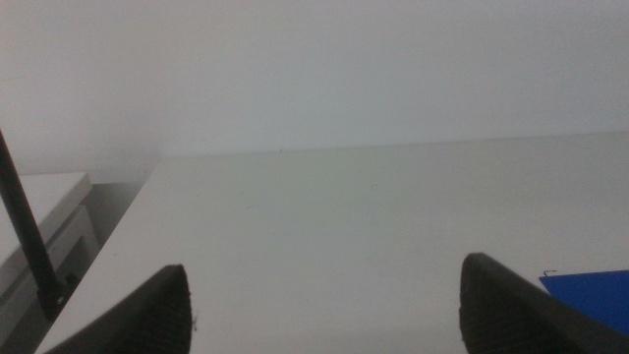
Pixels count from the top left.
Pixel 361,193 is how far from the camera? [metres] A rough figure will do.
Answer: Roughly 0.52 metres from the viewpoint.
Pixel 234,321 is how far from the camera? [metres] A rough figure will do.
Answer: Roughly 0.35 metres from the viewpoint.
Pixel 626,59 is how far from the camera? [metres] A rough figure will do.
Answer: Roughly 0.60 metres from the viewpoint.
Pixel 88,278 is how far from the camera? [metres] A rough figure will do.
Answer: Roughly 0.40 metres from the viewpoint.
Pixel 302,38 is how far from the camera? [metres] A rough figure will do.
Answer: Roughly 0.57 metres from the viewpoint.
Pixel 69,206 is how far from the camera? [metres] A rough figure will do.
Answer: Roughly 0.56 metres from the viewpoint.
